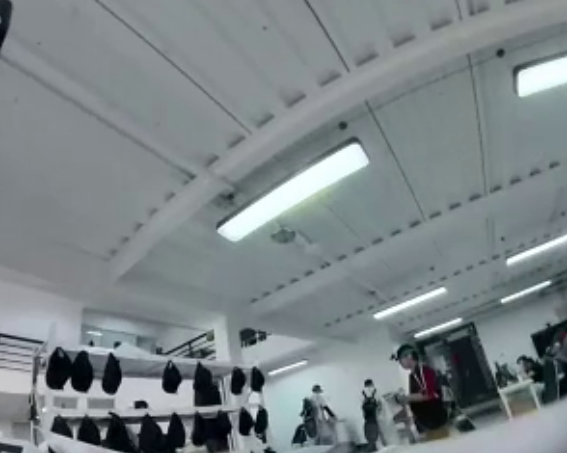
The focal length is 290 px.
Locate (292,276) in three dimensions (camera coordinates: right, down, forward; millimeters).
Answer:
(95, 604, 3574)

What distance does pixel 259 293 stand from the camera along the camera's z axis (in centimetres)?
381.9

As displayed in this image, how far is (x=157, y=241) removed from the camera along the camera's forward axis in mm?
2451

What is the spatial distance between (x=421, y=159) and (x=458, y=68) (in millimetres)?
795

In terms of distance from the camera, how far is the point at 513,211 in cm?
281.9

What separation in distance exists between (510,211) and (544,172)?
26.32 inches

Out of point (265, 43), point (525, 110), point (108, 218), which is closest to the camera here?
point (265, 43)

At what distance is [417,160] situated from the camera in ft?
7.462

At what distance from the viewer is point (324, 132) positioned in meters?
2.035

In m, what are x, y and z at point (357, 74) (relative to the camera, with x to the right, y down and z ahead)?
(0.382, -0.895, 1.639)

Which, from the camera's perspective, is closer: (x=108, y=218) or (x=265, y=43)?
(x=265, y=43)

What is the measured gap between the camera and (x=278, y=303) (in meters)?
3.793

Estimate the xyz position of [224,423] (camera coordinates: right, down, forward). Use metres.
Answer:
(-0.594, 1.622, 2.175)

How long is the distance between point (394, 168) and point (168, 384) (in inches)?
98.06

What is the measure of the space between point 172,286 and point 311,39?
275.2 cm

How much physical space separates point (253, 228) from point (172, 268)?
1.414 m

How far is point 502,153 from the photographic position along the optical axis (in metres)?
2.176

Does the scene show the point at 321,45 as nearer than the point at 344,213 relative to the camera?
Yes

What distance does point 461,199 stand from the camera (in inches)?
105.23

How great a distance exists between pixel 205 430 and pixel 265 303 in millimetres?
2005

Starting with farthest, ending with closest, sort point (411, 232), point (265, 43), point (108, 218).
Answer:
point (411, 232) > point (108, 218) > point (265, 43)

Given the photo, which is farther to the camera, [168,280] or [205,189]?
[168,280]

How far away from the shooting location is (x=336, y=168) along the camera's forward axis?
180.5 cm
